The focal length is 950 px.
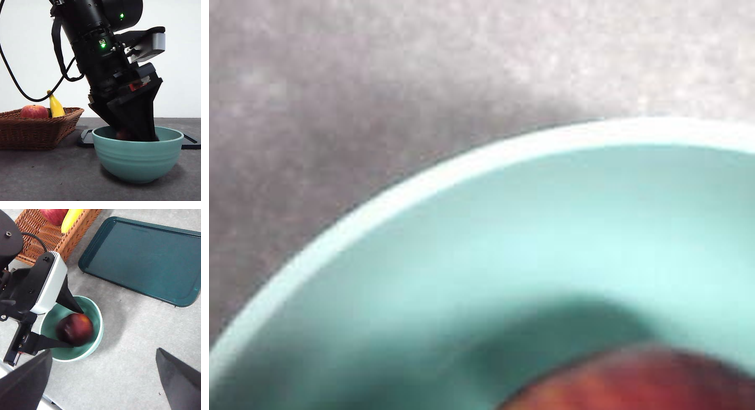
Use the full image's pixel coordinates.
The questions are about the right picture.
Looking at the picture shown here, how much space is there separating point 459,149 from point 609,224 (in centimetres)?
4.8

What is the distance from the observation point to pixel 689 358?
105mm

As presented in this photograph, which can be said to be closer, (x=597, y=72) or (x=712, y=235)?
(x=712, y=235)

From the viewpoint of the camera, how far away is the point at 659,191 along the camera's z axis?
12.4 cm

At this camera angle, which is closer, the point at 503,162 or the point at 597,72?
the point at 503,162

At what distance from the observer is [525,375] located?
0.524 ft

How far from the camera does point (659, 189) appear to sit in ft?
0.405

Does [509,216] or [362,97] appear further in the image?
[362,97]

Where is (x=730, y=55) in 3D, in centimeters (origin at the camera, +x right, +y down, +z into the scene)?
(4.5, -2.8, 17.4)

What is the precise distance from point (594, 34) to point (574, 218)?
0.056m

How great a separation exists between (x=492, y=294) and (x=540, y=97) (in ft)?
0.147

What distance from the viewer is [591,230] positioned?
0.135 meters

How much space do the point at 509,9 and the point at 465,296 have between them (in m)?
0.061

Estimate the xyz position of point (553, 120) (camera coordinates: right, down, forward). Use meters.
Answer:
(0.013, -0.015, 0.175)

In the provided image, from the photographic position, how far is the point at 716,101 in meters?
0.172

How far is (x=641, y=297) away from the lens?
15.0 cm

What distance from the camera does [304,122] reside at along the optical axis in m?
0.179

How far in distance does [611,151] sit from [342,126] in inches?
2.97

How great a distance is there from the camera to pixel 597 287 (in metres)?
0.149

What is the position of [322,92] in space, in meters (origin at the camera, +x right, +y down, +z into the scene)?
(-0.027, -0.019, 0.180)
